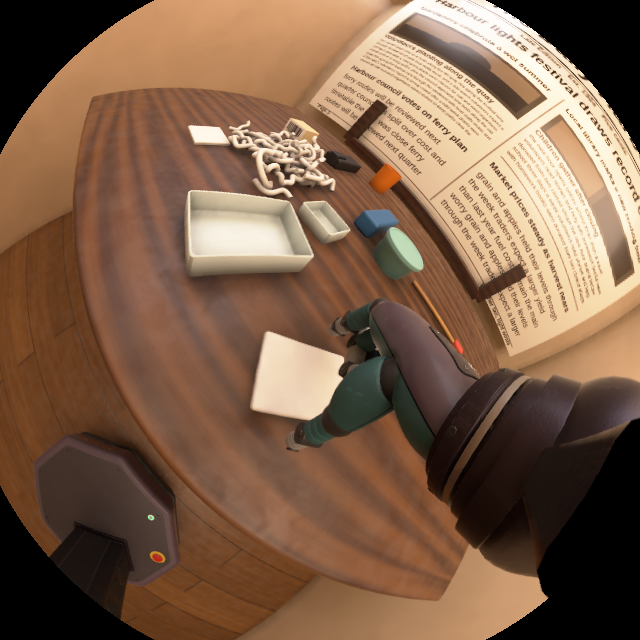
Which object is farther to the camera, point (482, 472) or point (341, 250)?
point (341, 250)

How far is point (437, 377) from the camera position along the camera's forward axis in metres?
0.07

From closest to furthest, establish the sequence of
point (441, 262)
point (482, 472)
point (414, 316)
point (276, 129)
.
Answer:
1. point (482, 472)
2. point (414, 316)
3. point (276, 129)
4. point (441, 262)

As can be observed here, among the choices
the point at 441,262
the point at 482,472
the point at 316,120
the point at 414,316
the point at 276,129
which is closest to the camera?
the point at 482,472

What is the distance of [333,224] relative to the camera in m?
0.37

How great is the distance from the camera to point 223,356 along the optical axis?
0.18 metres

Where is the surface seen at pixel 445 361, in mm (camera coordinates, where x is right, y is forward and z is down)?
(51, 78, 17)

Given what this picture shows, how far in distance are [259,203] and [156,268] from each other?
161 millimetres

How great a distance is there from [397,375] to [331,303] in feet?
0.69

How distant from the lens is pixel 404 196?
0.91m

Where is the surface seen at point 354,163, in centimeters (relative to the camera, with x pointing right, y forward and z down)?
(11.2, 57.3, -50.8)

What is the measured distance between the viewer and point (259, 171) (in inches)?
10.77

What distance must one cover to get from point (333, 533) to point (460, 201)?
3.992 feet

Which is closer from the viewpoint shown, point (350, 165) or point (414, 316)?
point (414, 316)

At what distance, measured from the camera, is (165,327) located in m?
0.16

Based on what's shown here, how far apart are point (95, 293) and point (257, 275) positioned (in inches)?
7.26

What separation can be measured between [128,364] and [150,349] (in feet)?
0.08

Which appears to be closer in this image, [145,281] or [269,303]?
[145,281]

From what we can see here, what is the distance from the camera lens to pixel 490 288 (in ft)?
2.74

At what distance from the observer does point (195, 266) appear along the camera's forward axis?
0.593 feet

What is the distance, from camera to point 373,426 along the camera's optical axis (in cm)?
24.7

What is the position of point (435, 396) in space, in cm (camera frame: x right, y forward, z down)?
(4.2, 6.7, 2.8)

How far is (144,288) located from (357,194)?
56.3cm
